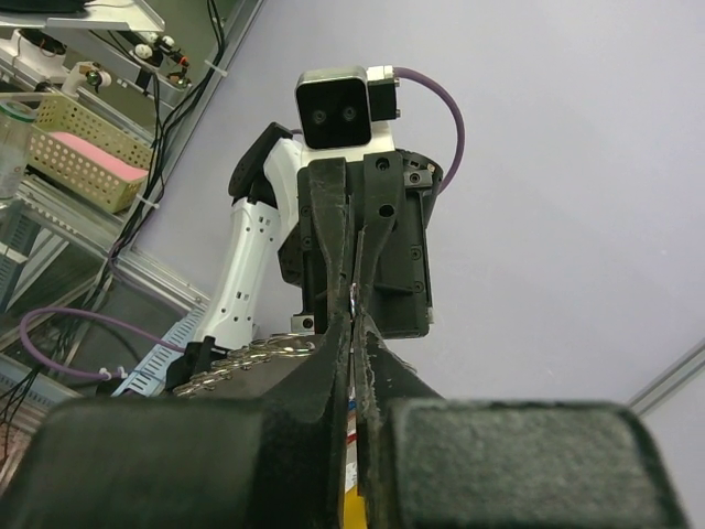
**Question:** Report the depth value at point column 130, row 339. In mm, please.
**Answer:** approx. 668 mm

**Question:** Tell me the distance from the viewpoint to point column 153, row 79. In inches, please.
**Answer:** approx. 26.3 in

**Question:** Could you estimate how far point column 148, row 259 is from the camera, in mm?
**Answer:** approx. 808 mm

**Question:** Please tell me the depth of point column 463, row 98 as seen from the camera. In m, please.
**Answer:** approx. 0.688 m

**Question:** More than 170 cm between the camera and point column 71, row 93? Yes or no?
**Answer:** no

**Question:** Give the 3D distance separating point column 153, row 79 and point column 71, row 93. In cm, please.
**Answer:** approx. 66.4 cm

